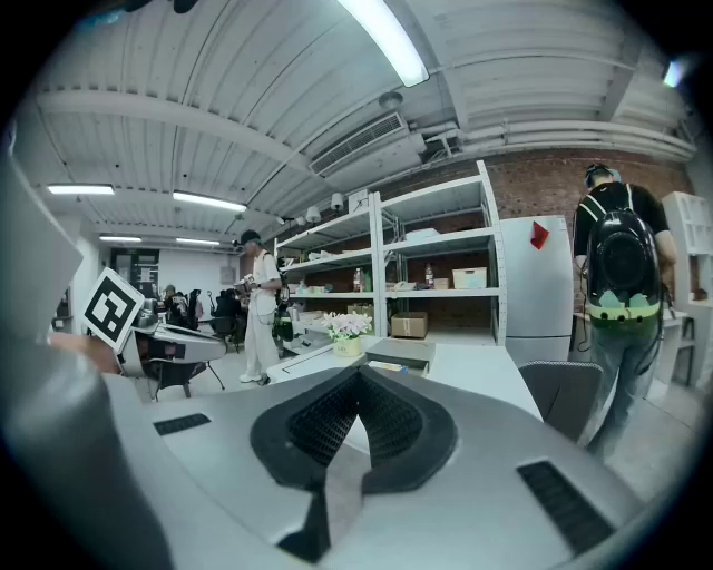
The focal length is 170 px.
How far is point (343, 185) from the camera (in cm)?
219.6
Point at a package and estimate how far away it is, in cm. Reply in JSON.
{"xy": [409, 325], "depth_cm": 133.3}
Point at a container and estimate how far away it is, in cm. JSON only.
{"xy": [474, 277], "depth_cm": 105.9}
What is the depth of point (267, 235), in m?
4.118
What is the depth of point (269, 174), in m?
2.178
